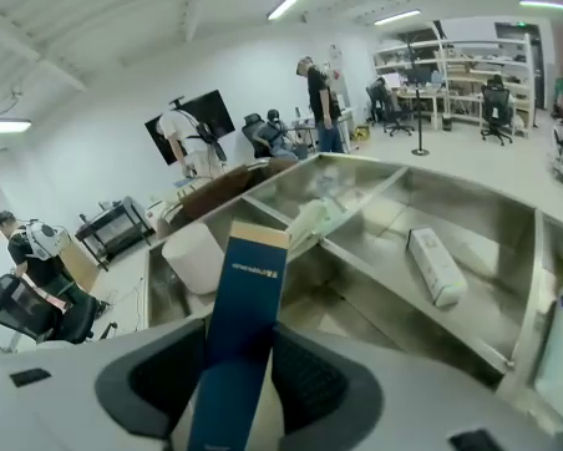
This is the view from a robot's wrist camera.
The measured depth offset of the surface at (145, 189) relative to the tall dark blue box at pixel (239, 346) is 236.5 centimetres.
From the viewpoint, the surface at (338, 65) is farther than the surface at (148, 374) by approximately 309.7 centimetres.
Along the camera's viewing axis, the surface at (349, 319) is 21.0 centimetres out.
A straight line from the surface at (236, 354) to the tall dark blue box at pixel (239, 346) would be 0.5 centimetres long.
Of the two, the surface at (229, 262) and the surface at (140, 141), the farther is the surface at (140, 141).
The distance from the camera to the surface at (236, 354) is 9.2 centimetres.
